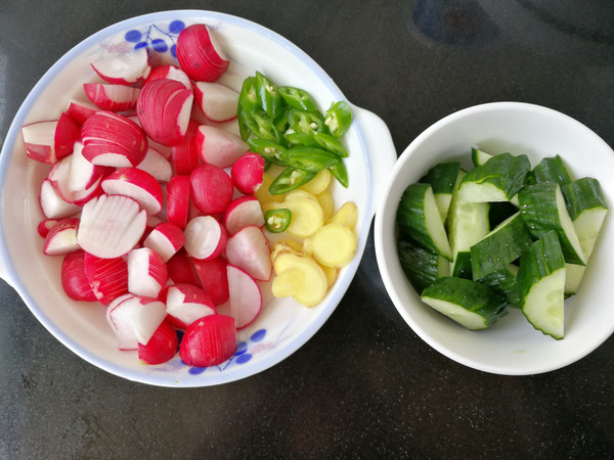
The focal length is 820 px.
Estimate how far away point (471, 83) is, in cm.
52.1
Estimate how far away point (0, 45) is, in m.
0.538
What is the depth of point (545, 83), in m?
0.518
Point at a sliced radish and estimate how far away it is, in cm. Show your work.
Position in the image: (111, 226)
Opposite edges: (78, 242), (143, 210)
Size in the image = √((143 - 78)² + (242 - 210)²) = 72 px
Real size ≈ 4.2 cm
Distance = focal length · real size / size in the image = 820 · 4.2 / 72 = 47.8 cm
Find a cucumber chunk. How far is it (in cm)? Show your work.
Position in the image: (543, 285)
Opposite edges: (541, 237), (546, 334)
Size in the image = √((546 - 541)² + (334 - 237)²) = 97 px
Real size ≈ 4.7 cm
Distance = focal length · real size / size in the image = 820 · 4.7 / 97 = 39.7 cm
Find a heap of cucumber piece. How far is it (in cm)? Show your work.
Position in the image: (499, 238)
Opposite edges: (397, 246), (600, 228)
Size in the image = √((600 - 397)² + (246 - 228)²) = 204 px
Real size ≈ 10.3 cm
Distance = focal length · real size / size in the image = 820 · 10.3 / 204 = 41.4 cm
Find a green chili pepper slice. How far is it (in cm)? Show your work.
Position in the image: (309, 158)
Opposite edges: (281, 156), (339, 159)
Size in the image = √((339 - 281)² + (159 - 156)²) = 58 px
Real size ≈ 3.4 cm
Distance = focal length · real size / size in the image = 820 · 3.4 / 58 = 48.1 cm
